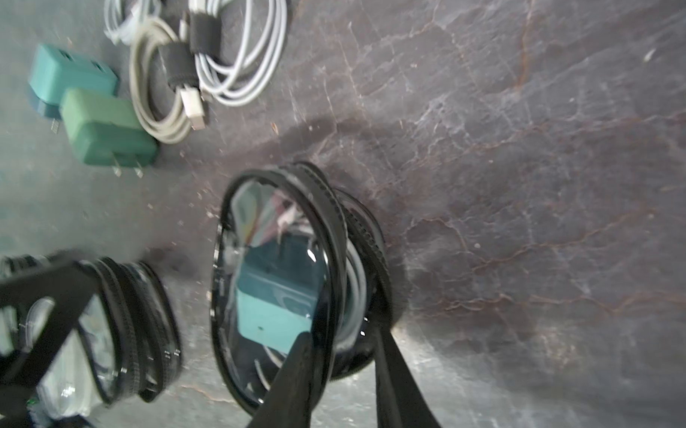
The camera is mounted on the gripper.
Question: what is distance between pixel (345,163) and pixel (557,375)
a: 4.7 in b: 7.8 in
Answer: a

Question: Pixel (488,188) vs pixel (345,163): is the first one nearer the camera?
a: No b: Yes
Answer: b

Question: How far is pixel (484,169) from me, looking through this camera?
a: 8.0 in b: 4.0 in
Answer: b

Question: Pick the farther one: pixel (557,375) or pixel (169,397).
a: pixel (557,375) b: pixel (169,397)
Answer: b

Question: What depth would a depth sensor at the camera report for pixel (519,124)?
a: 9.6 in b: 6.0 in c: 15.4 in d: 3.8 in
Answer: d

